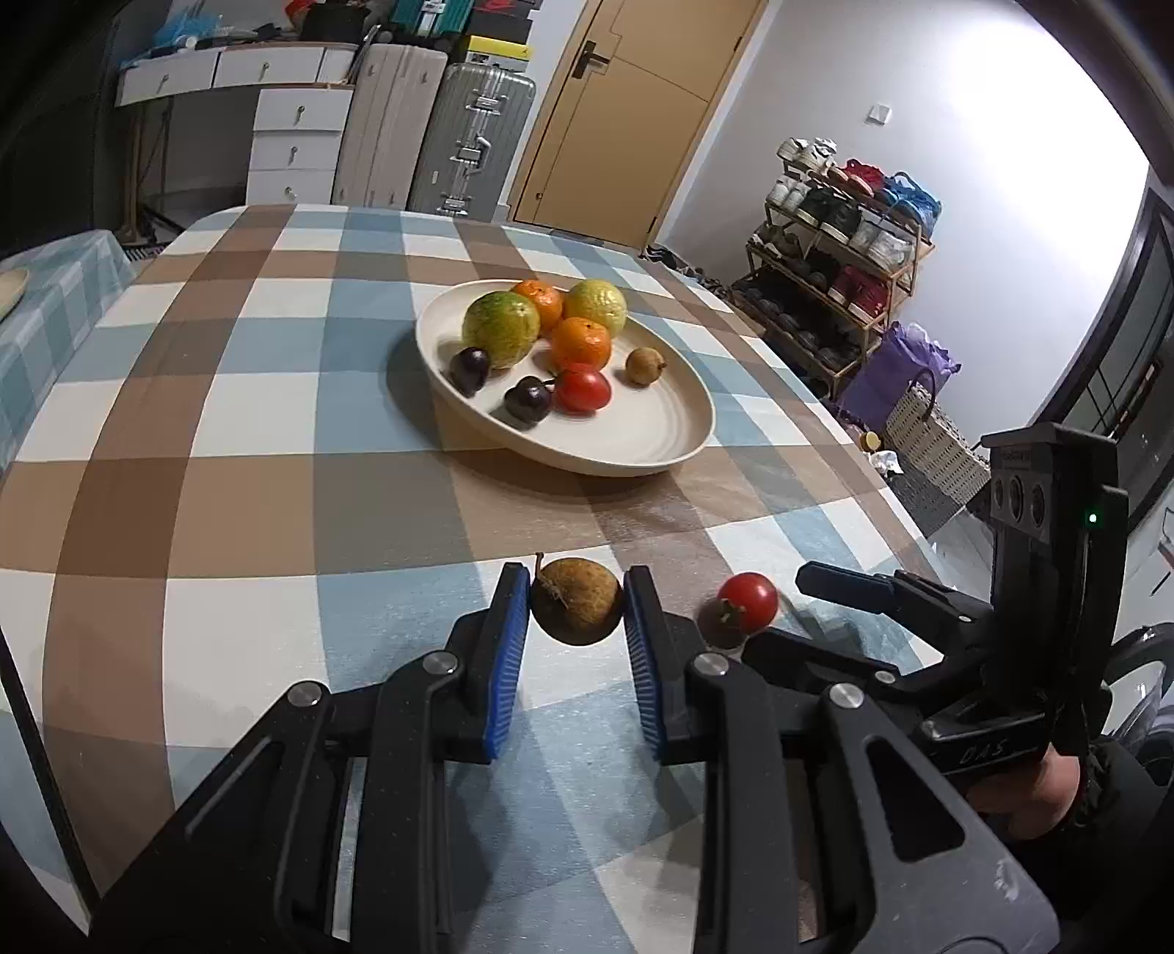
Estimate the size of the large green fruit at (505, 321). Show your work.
Actual span ≈ 3.8 cm
Opposite edges: (482, 349), (526, 297)
Span in the image = √((526 − 482)² + (349 − 297)²) = 68 px
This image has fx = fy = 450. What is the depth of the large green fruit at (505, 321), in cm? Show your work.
Distance = focal length × actual span / span in the image = 450 × 3.8 / 68 = 25.1 cm
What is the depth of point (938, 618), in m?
0.154
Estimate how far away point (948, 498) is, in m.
0.901
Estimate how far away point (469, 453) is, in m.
0.222
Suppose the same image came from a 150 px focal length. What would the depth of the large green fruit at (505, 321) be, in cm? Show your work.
Distance = focal length × actual span / span in the image = 150 × 3.8 / 68 = 8.4 cm
